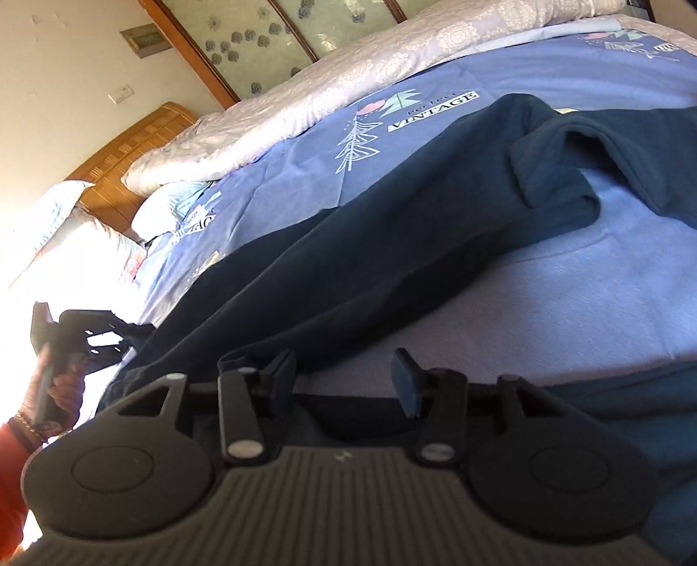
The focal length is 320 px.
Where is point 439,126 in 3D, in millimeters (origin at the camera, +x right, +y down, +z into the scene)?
(139, -223, 416)

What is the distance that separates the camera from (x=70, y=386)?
0.914 feet

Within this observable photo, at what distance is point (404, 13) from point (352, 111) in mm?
1523

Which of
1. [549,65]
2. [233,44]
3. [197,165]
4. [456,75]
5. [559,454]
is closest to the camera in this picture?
[559,454]

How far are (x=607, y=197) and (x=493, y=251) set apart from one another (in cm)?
12.3

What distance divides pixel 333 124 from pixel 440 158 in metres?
0.574

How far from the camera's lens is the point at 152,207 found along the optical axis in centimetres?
92.1

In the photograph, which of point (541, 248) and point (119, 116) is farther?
point (119, 116)

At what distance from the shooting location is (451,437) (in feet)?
0.200

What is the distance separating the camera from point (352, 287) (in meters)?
0.200

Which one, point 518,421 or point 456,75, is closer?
point 518,421

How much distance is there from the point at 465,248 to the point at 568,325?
0.250ft

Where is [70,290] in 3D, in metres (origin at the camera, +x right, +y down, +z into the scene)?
(-0.725, 0.021, 0.656)

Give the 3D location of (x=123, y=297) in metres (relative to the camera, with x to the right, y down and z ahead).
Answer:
(-0.610, 0.042, 0.773)

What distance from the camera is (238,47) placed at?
68.68 inches

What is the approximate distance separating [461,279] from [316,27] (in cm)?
219.8

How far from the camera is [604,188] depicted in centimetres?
18.8

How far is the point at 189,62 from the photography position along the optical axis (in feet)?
5.790

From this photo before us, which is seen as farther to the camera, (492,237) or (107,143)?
(107,143)

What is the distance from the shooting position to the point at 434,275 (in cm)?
18.0

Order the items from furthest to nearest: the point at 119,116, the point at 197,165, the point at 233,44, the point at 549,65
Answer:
1. the point at 233,44
2. the point at 119,116
3. the point at 197,165
4. the point at 549,65

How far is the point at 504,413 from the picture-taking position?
69 mm

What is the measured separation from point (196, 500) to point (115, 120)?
186.7 centimetres
